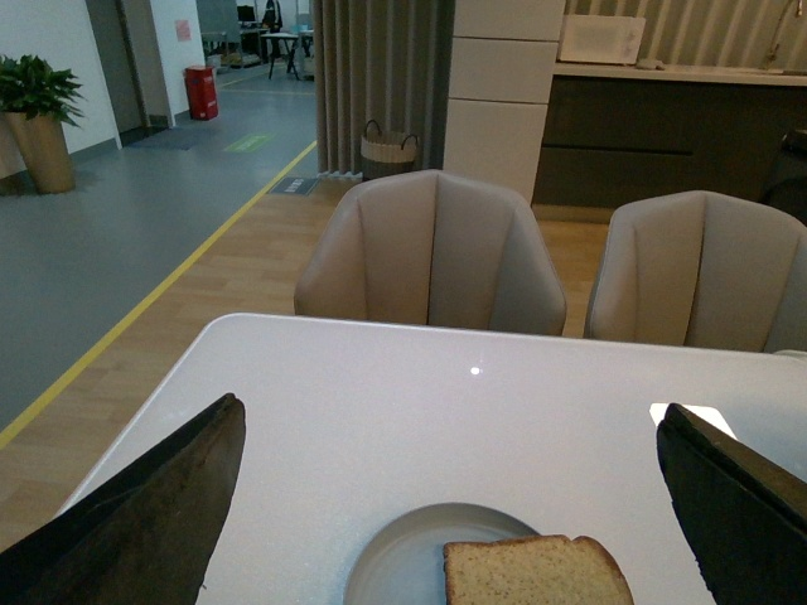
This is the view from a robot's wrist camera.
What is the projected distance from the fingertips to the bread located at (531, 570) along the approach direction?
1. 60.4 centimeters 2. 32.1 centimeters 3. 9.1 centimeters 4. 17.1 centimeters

4

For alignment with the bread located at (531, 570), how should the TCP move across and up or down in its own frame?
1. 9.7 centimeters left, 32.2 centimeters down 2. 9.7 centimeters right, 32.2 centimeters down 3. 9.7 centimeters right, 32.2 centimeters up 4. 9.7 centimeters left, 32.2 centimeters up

2

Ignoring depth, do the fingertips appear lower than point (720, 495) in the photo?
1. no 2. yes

1

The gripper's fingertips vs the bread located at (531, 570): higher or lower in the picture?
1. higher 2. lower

1

